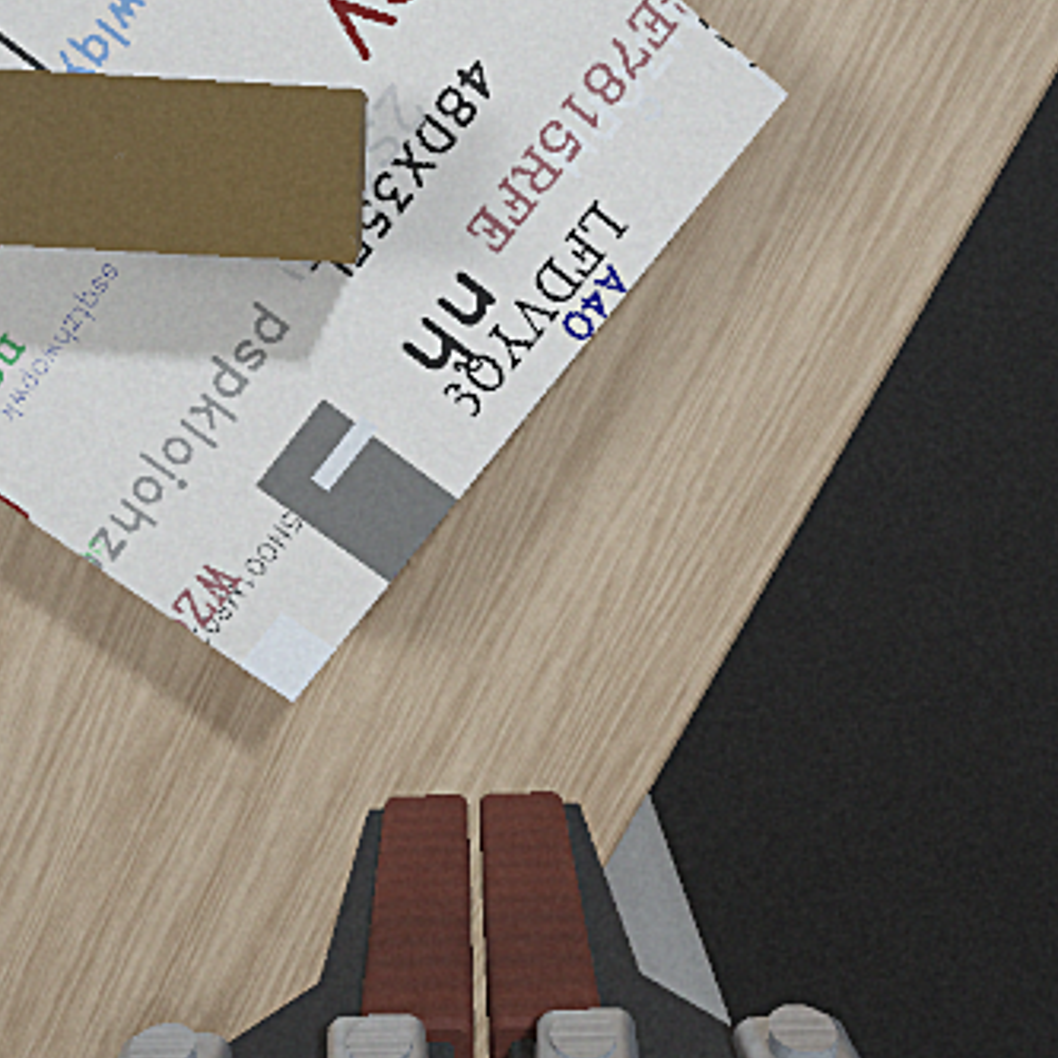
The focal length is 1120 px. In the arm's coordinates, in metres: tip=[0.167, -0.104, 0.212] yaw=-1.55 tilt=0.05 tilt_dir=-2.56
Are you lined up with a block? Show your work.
Block: at (173, 166)
Spot straight below the gripper: (445, 471)
Gap right in the image: about -0.043 m
Gap up in the image: about 0.069 m
Image right, in the arm's axes = (cos(yaw), sin(yaw)) = (cos(-1.55), sin(-1.55)) = (0.021, -1.000)
Image up, in the arm's axes = (-sin(yaw), cos(yaw)) = (1.000, 0.021)
Move = gap right * image right + gap up * image up = -0.043 * (0.021, -1.000) + 0.069 * (1.000, 0.021) = (0.068, 0.044) m
New position = tip + move = (0.167, -0.104) + (0.068, 0.044) = (0.235, -0.060) m
Length of the move = sqrt(0.068^2 + 0.044^2) = 0.081 m
Lined up (within 0.02 m)? 0.081 >= 0.02, so no
